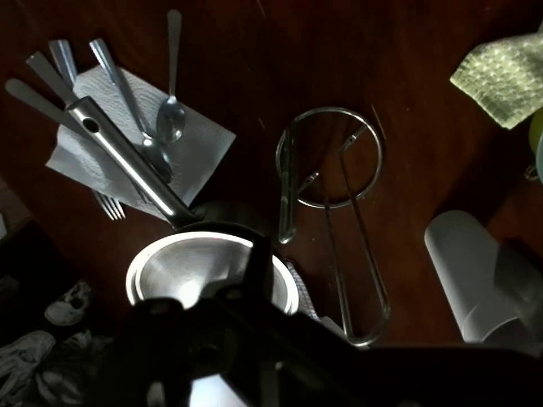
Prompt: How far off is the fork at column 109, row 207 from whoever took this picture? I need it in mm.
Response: Looks like 527 mm.

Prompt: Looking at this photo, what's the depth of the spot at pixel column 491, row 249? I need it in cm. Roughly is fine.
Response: Its depth is about 43 cm.

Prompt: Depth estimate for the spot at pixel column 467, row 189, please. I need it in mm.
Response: Looks like 507 mm.

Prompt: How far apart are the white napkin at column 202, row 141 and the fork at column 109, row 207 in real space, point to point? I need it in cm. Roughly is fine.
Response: Approximately 15 cm.

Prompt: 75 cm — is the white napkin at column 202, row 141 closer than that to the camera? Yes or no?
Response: Yes

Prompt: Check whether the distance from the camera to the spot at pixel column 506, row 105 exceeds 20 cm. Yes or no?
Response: Yes

